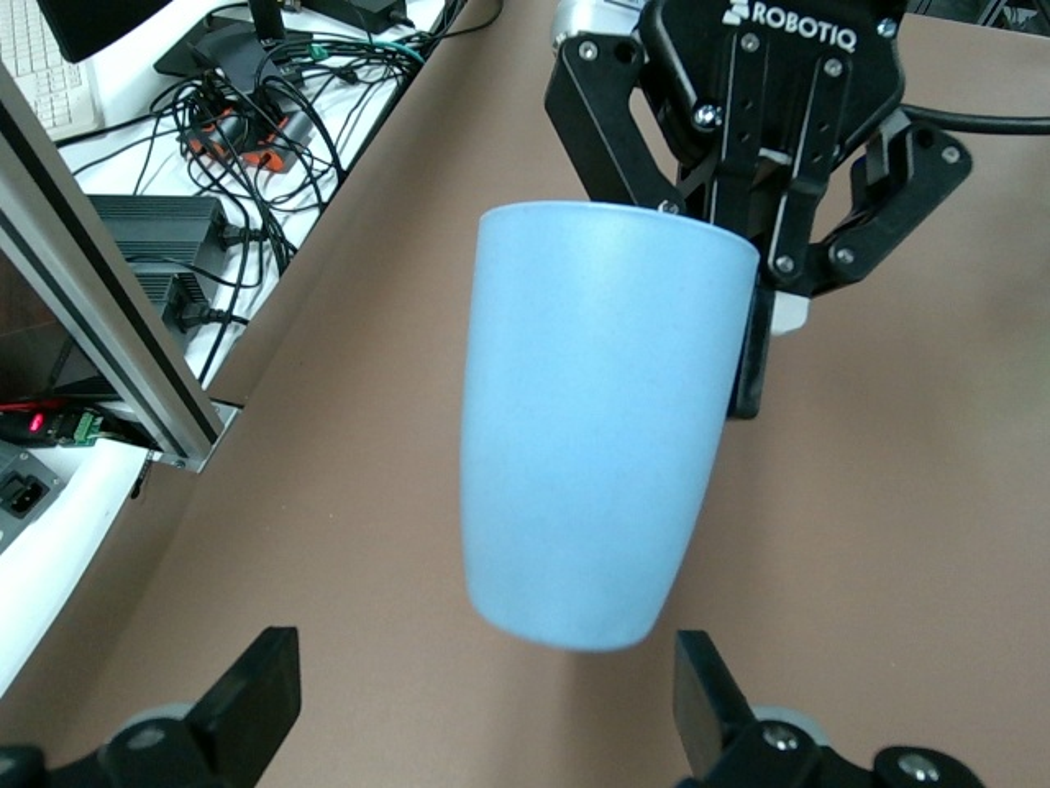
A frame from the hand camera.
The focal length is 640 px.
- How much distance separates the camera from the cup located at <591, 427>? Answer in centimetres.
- Around 16 centimetres.
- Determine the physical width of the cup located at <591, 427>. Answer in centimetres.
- It measures about 7 centimetres.
